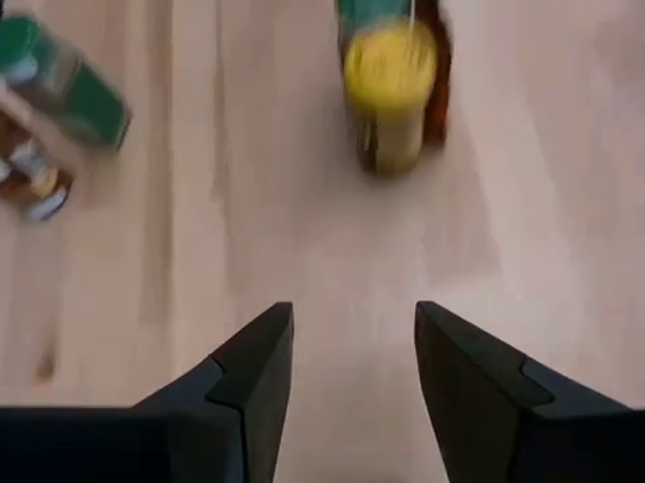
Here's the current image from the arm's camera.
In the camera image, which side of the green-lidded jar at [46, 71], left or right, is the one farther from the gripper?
left

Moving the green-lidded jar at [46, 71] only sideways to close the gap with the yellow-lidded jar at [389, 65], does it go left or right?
right

